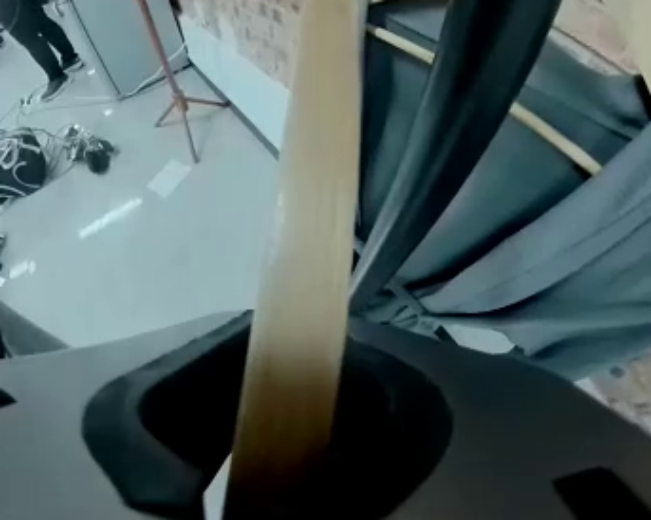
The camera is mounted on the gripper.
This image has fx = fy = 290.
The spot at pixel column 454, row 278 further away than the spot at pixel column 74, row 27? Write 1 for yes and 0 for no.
0
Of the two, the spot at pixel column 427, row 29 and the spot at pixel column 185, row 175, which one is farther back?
the spot at pixel column 185, row 175
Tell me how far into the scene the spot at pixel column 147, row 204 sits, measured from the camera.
107.4 cm
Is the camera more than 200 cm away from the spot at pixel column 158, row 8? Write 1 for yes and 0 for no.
0
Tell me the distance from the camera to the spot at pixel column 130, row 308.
95.5 cm
